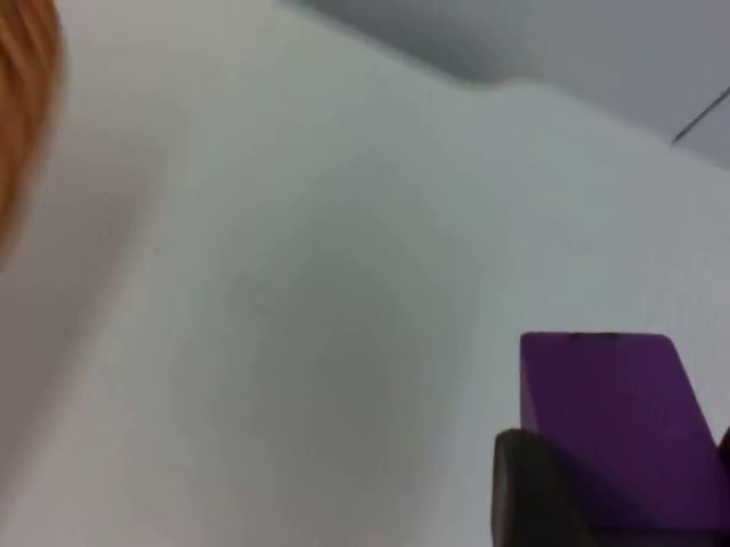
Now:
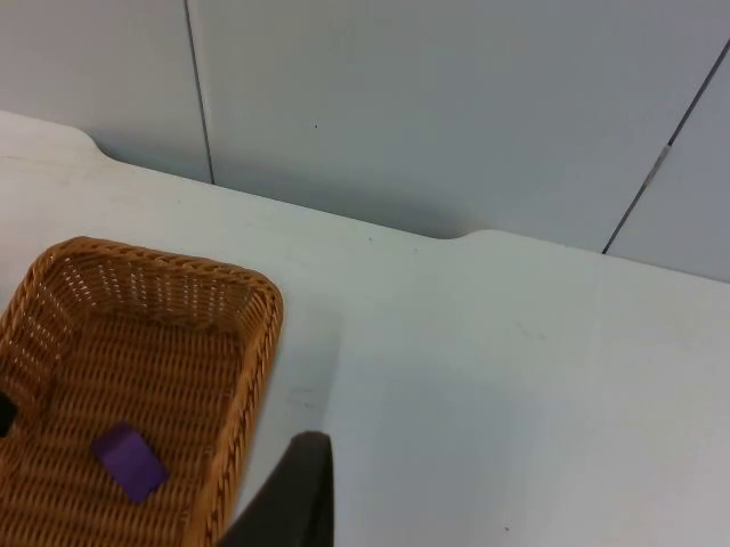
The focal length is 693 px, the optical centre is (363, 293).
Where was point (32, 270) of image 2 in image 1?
out of view
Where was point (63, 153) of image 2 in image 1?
out of view
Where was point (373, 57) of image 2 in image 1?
out of view
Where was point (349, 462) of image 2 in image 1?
[304, 393]
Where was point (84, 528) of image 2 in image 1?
out of view
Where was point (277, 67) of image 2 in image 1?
out of view
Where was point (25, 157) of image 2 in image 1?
out of view
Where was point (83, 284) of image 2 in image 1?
out of view
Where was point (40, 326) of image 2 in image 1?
out of view
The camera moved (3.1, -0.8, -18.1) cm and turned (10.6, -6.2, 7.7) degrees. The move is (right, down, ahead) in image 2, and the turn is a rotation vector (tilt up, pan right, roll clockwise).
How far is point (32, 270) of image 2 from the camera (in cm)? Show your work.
Same point in image 1: out of view, so can't triangulate
Depth by eye ≈ 53.0 cm
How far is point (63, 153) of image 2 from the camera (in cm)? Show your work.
Same point in image 1: out of view, so can't triangulate
Depth by eye ≈ 69.9 cm
